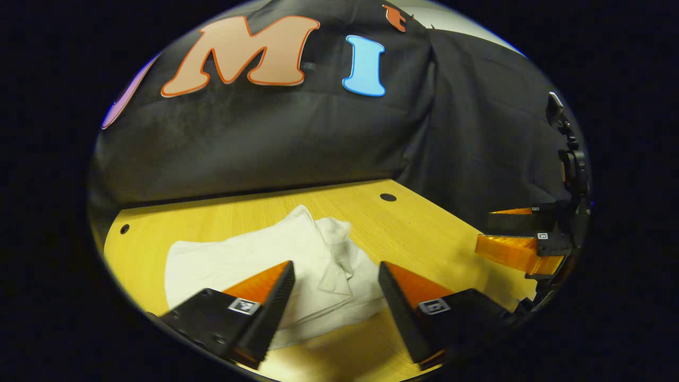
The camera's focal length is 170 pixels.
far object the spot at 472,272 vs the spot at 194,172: The spot at 194,172.
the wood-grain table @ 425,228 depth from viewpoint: 37.4 cm.
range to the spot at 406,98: 46.7 cm.
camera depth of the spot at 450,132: 62.9 cm.
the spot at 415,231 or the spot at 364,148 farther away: The spot at 364,148.
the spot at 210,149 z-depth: 29.5 cm.
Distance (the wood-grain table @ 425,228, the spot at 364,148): 31.2 cm.
